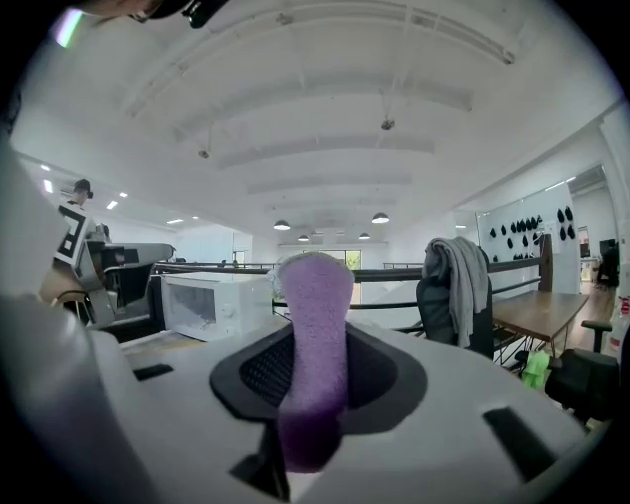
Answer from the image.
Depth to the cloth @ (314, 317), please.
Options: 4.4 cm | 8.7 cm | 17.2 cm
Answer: 8.7 cm
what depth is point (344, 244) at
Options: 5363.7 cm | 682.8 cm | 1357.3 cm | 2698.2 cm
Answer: 682.8 cm
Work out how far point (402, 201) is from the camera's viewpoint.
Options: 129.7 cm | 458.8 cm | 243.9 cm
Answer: 458.8 cm
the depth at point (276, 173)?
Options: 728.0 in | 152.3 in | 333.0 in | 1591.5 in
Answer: 152.3 in
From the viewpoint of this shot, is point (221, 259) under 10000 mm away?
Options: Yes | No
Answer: Yes
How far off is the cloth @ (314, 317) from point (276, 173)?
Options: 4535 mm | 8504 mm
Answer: 4535 mm
